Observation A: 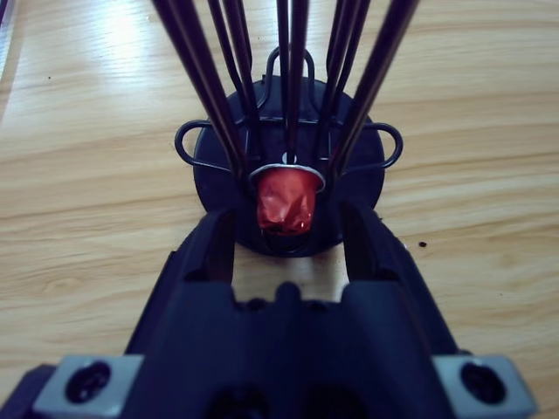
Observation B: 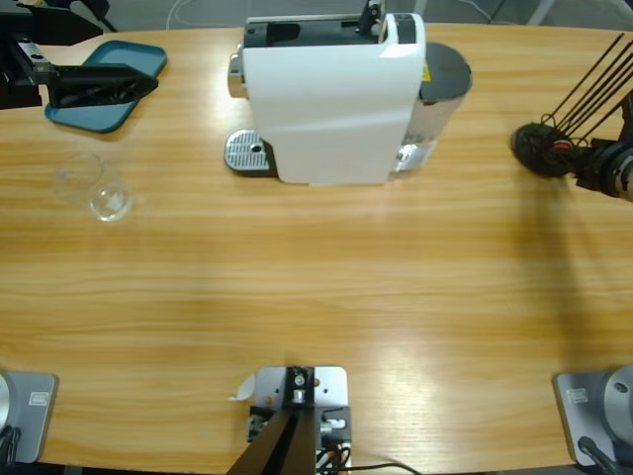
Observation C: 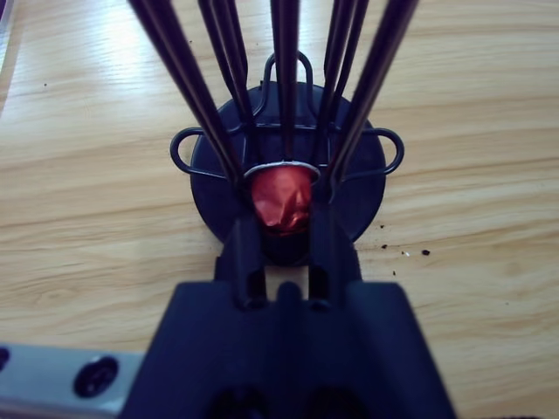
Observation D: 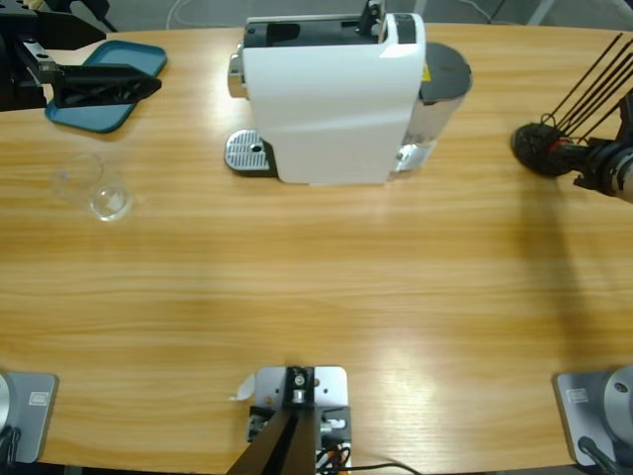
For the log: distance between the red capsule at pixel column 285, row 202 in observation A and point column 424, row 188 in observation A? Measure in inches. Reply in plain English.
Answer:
Point column 424, row 188 in observation A lies at a distance from the red capsule at pixel column 285, row 202 in observation A of about 3.9 inches.
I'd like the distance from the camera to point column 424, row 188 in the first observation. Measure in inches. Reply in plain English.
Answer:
Point column 424, row 188 in the first observation lies at roughly 6.2 inches from the camera.
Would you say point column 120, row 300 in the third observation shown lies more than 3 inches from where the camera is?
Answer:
Yes.
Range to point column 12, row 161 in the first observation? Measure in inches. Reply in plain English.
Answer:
Measured from the camera, point column 12, row 161 in the first observation is 6.3 inches away.
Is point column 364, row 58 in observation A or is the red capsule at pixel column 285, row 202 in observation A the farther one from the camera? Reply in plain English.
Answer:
Depth comparison of point column 364, row 58 in observation A and the red capsule at pixel column 285, row 202 in observation A: the farther is point column 364, row 58 in observation A.
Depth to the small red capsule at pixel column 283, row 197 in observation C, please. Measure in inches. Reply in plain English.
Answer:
The small red capsule at pixel column 283, row 197 in observation C sits 4.3 inches from the camera.
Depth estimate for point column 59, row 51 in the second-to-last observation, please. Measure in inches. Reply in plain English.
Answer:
The distance from the camera to point column 59, row 51 in the second-to-last observation is 6.9 inches.
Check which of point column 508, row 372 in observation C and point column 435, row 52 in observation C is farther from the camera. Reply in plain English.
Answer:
Between point column 508, row 372 in observation C and point column 435, row 52 in observation C, the greater distance from the camera belongs to point column 435, row 52 in observation C.
